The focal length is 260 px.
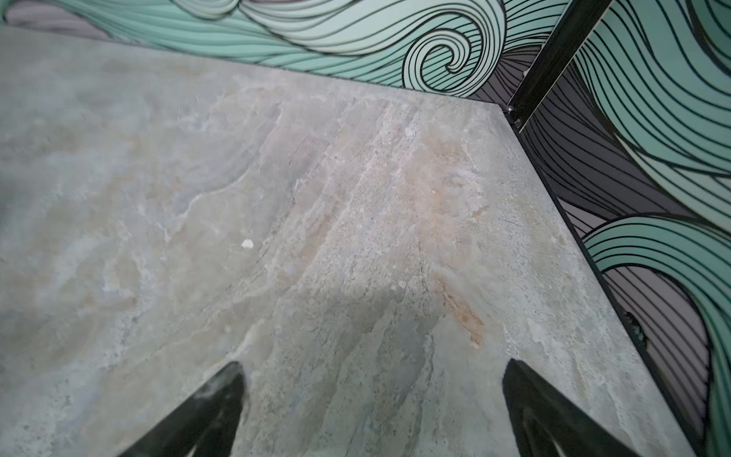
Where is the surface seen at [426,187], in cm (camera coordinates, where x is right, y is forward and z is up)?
(6.4, 27.4, 4.0)

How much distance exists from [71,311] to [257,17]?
1.163 ft

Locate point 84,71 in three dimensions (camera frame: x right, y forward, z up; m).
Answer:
(-0.291, 0.279, 0.152)

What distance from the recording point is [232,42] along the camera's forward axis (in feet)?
1.18

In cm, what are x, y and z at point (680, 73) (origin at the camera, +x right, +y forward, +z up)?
(31.0, 24.7, 14.4)

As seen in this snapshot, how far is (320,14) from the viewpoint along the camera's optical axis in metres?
0.34

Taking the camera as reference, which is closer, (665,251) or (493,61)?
(665,251)

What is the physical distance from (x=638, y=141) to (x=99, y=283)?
49.7 centimetres

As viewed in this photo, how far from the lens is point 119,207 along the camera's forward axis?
205 mm

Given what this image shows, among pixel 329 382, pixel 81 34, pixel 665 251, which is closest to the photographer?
pixel 329 382

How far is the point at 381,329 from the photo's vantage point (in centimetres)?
18.7

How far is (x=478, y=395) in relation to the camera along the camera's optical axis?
0.17m

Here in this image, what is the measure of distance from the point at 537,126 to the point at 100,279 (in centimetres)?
53.9

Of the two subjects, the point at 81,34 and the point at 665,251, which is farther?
the point at 81,34

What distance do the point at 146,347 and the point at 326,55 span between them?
14.92 inches

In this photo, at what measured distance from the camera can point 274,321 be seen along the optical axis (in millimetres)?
178

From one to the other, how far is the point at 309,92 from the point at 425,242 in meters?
0.23

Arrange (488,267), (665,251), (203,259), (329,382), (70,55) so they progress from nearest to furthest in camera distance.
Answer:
(329,382) → (203,259) → (488,267) → (665,251) → (70,55)

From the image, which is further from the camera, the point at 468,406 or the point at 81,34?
the point at 81,34

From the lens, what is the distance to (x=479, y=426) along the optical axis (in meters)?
0.16

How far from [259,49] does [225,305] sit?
1.129 feet

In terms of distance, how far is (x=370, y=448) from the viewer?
15.0 centimetres

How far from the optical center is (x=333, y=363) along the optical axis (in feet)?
0.56
